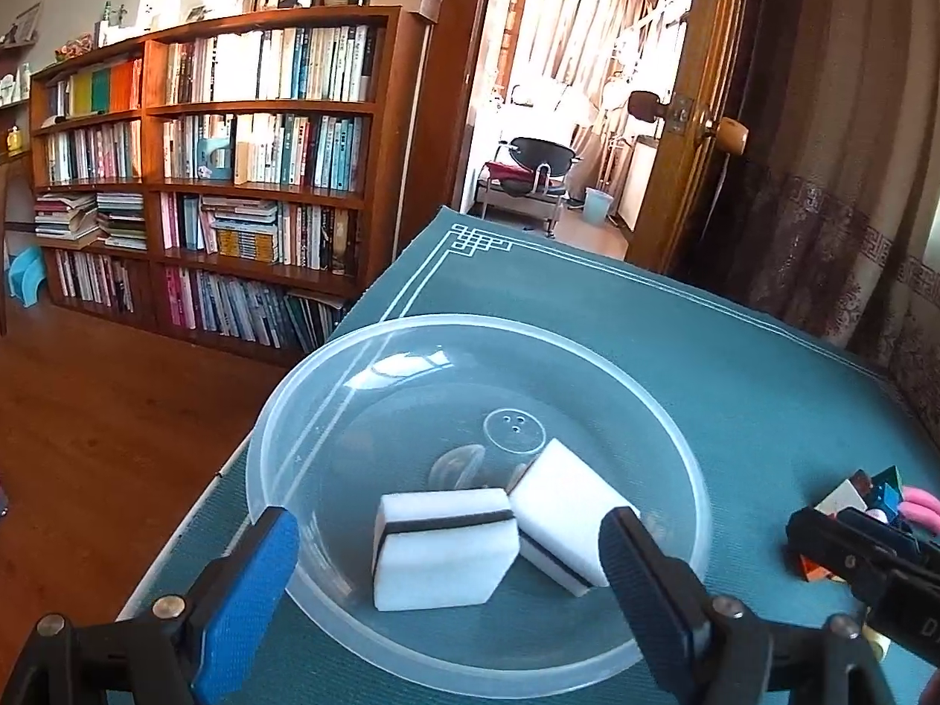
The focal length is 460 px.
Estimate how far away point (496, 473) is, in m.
0.236
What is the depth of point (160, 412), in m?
1.161
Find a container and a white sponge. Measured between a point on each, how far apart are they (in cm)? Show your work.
Container: pixel (400, 404), depth ≈ 26.7 cm
White sponge: pixel (446, 549), depth ≈ 14.6 cm
Offset across the image ≈ 5.2 cm
Depth offset = 26.7 − 14.6 = 12.1 cm
Distance = √(offset across the image² + depth offset²) = √(5.2² + 12.1²) = 13.2 cm
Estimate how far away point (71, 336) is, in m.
1.342
